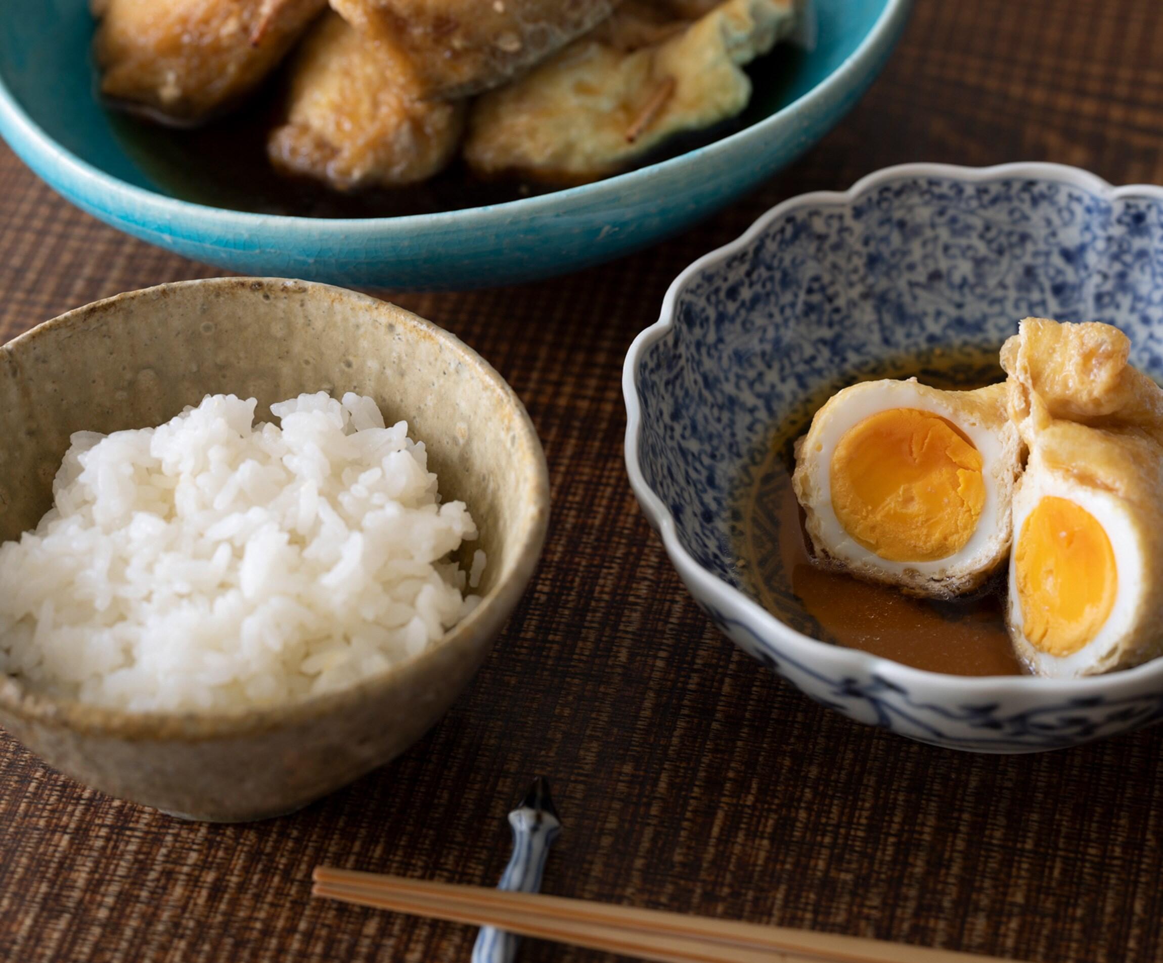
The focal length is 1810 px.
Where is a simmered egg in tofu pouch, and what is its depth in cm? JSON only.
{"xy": [911, 483], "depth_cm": 38.3}
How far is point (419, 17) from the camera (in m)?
0.437
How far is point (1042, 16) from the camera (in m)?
0.559
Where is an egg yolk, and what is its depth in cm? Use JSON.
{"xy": [1063, 576], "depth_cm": 35.5}
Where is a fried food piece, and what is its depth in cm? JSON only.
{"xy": [361, 115], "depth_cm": 46.6}
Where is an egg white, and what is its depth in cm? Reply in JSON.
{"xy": [993, 481], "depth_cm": 37.7}
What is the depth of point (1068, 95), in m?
0.527
